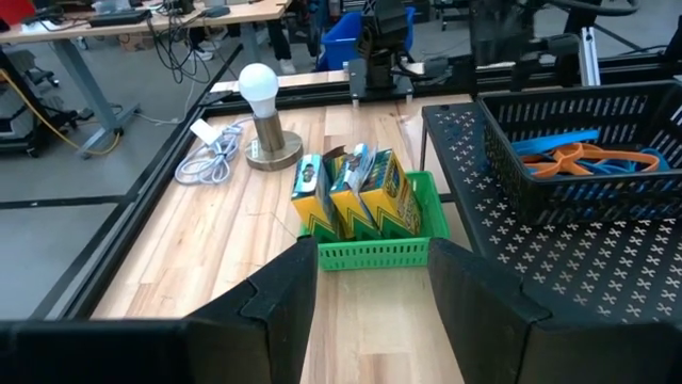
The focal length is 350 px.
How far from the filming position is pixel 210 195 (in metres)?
0.52

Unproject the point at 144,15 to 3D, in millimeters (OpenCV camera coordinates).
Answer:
(-1042, -938, 1782)

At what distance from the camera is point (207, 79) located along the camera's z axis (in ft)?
10.08

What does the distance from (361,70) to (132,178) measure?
185.8cm

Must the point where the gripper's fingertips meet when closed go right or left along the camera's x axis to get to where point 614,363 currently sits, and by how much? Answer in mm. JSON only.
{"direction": "right", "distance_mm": 24}

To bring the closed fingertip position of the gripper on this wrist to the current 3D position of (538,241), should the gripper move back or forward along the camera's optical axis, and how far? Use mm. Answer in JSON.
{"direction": "forward", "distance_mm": 121}

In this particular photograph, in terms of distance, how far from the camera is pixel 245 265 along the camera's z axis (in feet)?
1.36

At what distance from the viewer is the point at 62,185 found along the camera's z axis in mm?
2088

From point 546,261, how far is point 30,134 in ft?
10.12

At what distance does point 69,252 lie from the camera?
164.9cm

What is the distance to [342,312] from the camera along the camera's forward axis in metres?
0.35

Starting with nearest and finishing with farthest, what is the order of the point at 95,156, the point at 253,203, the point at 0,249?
the point at 253,203, the point at 0,249, the point at 95,156

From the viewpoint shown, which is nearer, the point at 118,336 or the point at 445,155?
the point at 118,336

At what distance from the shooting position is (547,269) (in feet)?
0.70

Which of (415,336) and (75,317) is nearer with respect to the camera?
(415,336)

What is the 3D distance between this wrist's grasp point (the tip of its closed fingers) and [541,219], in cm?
17.2

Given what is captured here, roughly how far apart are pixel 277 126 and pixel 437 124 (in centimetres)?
28.4

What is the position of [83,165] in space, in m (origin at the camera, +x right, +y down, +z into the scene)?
(-1.705, -0.193, 2.235)

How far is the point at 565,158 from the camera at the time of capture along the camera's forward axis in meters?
0.26

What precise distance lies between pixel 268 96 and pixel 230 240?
0.21 meters

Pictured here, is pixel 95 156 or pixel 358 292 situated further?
pixel 95 156

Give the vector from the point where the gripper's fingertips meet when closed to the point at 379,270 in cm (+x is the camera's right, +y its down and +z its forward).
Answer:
(3.0, 6.5, 27.9)

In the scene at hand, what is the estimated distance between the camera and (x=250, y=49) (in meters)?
2.14

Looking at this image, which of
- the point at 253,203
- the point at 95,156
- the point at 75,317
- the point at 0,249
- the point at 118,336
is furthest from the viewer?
the point at 95,156

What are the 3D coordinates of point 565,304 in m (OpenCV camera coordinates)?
(0.041, 0.020, 0.064)

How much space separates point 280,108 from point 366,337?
520 millimetres

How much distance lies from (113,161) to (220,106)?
6.454 ft
